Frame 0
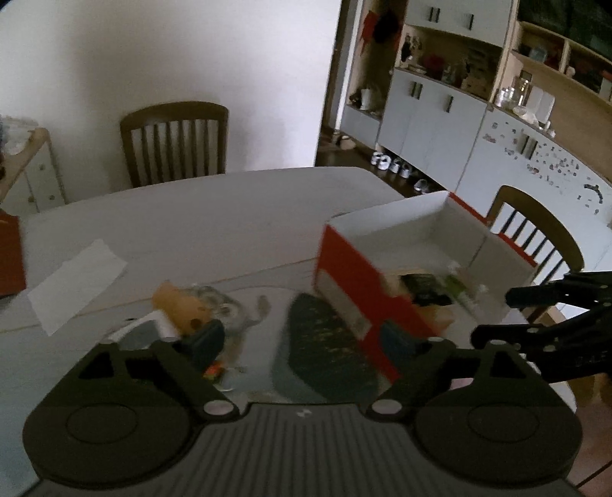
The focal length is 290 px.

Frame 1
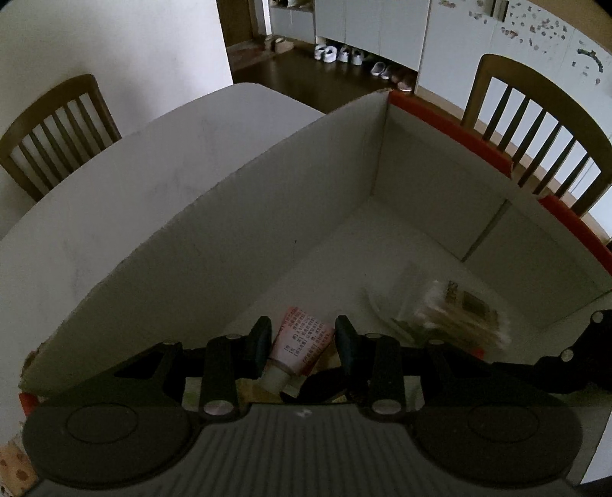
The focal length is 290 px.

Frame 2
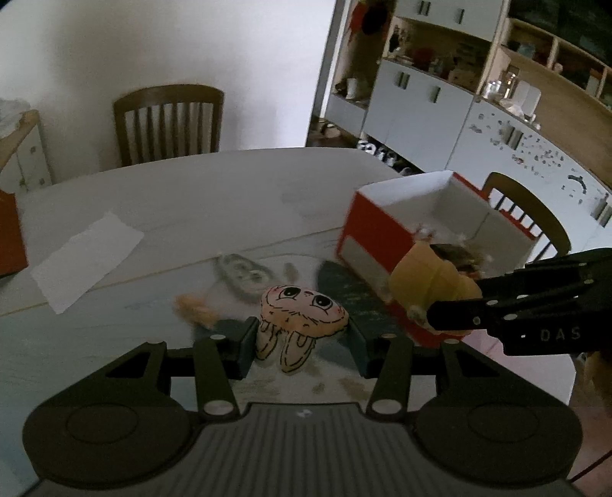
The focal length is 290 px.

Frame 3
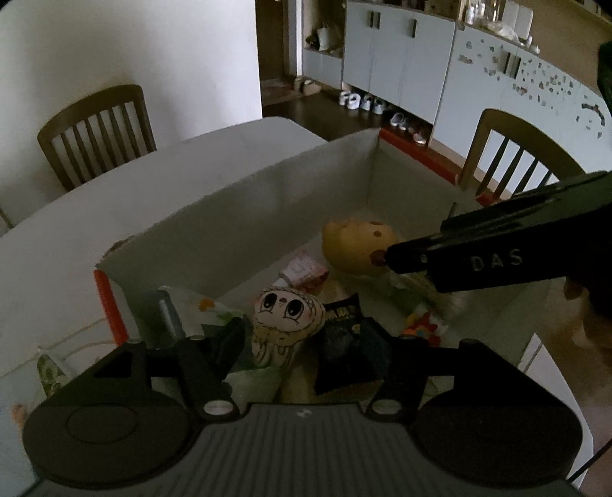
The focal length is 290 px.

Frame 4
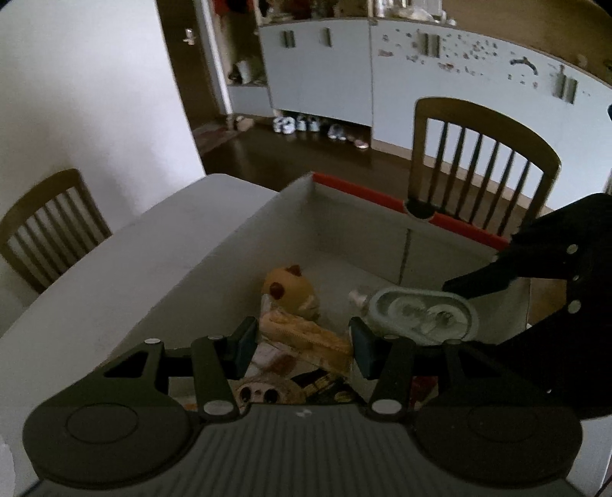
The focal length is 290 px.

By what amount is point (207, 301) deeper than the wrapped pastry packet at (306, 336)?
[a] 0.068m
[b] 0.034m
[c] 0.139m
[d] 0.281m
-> a
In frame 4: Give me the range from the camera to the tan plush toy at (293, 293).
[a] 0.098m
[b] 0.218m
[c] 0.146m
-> b
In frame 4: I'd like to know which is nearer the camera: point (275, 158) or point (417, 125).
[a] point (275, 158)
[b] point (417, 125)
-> b
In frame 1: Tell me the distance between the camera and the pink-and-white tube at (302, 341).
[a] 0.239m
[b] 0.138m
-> b
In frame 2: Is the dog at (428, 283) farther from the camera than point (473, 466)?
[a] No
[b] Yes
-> b
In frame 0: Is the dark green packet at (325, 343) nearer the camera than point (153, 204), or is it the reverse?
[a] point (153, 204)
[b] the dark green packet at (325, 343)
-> b
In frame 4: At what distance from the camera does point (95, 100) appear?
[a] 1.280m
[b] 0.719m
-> b
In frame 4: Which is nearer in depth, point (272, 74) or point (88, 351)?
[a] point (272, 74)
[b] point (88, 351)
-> b
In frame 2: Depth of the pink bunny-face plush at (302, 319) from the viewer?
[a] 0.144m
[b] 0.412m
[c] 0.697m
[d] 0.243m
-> a
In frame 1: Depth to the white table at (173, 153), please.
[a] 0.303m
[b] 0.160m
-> a
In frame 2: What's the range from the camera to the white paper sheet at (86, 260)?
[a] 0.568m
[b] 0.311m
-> b
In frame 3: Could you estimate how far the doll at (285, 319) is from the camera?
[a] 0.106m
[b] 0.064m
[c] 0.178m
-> c
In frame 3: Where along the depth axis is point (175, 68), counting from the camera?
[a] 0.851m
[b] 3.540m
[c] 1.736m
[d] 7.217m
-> a
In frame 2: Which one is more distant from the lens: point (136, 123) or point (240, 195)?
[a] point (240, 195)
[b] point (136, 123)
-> b
